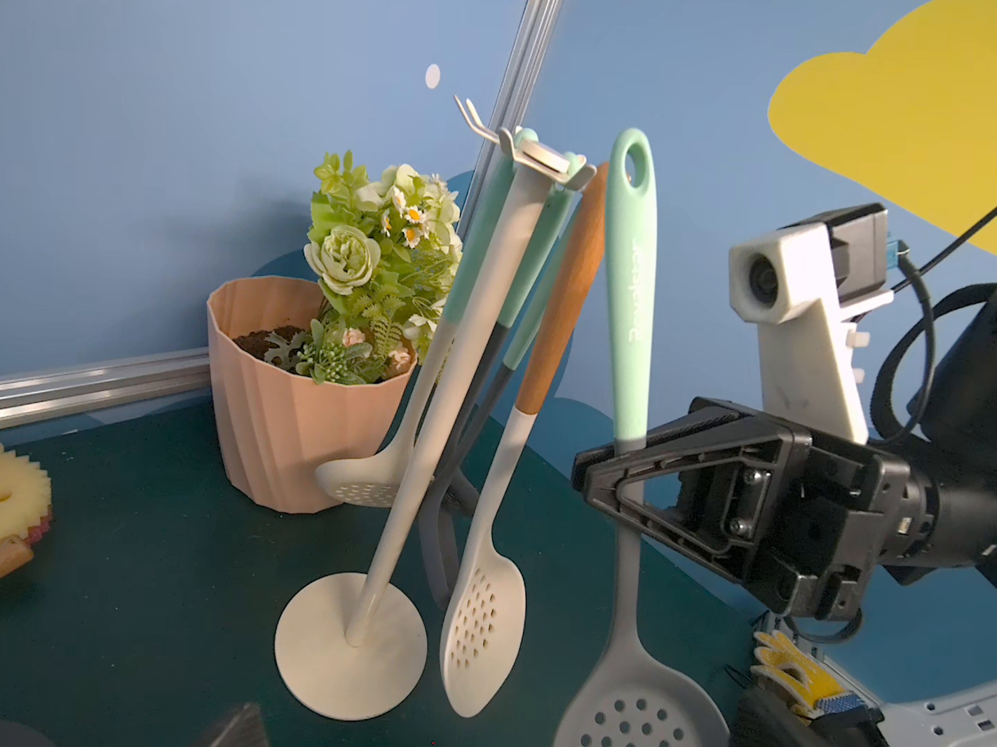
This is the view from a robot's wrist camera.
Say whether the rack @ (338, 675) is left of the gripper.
yes
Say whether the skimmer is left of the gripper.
no
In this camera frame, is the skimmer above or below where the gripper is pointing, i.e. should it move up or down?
up
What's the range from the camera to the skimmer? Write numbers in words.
one hundred eighty-four millimetres
